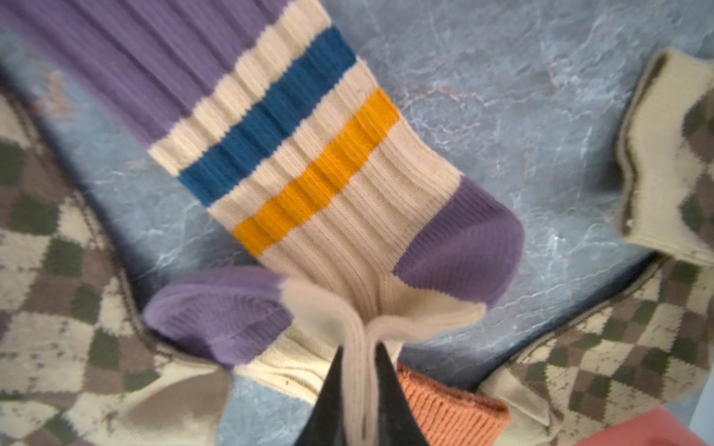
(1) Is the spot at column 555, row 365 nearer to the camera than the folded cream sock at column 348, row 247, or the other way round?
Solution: The folded cream sock at column 348, row 247.
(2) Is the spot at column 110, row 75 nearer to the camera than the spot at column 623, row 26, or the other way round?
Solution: The spot at column 110, row 75.
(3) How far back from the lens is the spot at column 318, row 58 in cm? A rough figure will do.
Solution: 8cm.
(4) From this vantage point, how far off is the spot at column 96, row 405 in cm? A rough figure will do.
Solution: 9cm.
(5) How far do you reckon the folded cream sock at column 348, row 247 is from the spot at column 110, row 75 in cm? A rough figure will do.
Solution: 9cm.
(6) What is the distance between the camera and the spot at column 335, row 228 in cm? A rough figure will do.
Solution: 9cm.
